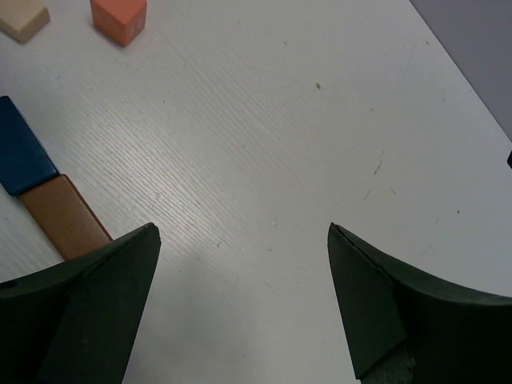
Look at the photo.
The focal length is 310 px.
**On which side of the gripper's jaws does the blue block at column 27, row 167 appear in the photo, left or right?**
left

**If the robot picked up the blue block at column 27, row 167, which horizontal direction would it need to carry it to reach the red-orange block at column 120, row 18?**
right

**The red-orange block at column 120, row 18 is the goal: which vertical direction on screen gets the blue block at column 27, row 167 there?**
up

